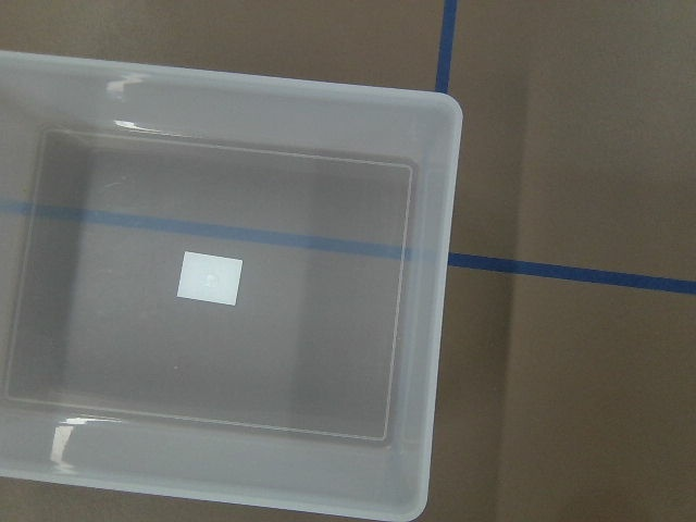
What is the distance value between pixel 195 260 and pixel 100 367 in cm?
10.6

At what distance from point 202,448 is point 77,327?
0.134m

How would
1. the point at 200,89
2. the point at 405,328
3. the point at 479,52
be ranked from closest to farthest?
the point at 200,89 < the point at 405,328 < the point at 479,52

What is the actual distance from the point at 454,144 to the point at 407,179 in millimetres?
100

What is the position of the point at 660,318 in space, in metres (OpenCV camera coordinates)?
(0.236, 0.041, 0.381)

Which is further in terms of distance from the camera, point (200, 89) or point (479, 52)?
point (479, 52)

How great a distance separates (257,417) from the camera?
377 millimetres

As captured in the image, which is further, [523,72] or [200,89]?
[523,72]

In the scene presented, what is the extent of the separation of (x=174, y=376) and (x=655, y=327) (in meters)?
0.363

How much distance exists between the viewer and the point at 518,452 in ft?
1.228

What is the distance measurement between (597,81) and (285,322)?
30.6 cm

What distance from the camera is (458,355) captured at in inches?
14.95

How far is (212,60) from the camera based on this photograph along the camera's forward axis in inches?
15.62

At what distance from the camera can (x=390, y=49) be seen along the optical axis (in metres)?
0.397

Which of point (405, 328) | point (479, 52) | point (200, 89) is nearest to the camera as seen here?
point (200, 89)

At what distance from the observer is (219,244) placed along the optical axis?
1.266 feet

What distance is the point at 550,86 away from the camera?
0.394 meters

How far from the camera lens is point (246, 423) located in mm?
377

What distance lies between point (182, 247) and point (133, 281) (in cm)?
4.5

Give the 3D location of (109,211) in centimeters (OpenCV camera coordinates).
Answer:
(-18.3, -4.0, 38.8)

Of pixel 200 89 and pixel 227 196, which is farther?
pixel 227 196

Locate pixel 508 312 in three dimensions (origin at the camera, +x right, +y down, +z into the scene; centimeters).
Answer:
(12.0, 3.7, 38.2)

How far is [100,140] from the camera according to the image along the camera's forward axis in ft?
1.283
